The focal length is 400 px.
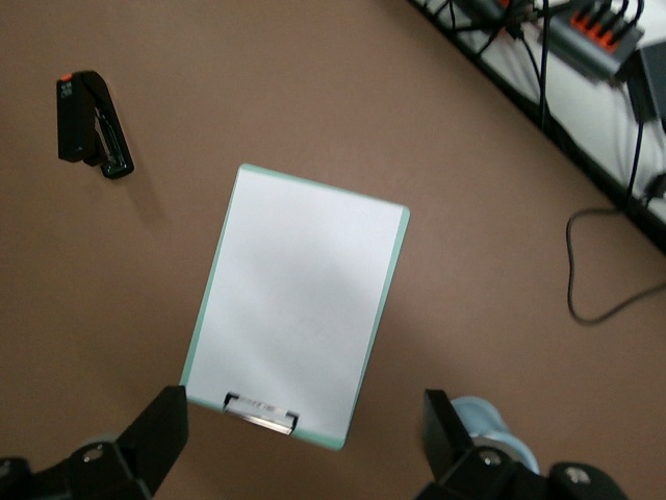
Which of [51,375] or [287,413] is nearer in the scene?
[287,413]

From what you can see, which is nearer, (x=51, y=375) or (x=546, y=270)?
(x=546, y=270)

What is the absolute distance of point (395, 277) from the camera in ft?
1.612

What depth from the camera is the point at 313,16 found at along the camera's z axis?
0.505m

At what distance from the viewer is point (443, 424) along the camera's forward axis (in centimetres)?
12.1

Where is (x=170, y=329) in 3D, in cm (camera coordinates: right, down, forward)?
(-21.4, 10.1, 51.9)

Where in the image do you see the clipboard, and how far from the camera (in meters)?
(296,308), 0.501 meters

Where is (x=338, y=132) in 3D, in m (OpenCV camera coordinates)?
(0.004, -0.148, 0.500)

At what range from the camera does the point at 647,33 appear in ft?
1.523

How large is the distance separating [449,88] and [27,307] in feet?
2.037

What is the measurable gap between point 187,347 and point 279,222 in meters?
0.200

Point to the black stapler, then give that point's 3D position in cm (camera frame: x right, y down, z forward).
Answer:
[92,123], at (-28.8, -15.2, 47.2)

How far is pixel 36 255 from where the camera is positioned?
1.766 feet

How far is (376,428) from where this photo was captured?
49.2cm

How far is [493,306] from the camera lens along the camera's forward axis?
479mm

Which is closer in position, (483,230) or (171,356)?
(483,230)

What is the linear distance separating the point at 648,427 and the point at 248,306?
49.3cm

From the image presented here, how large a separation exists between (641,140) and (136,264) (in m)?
0.631

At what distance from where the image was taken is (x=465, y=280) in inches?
19.03
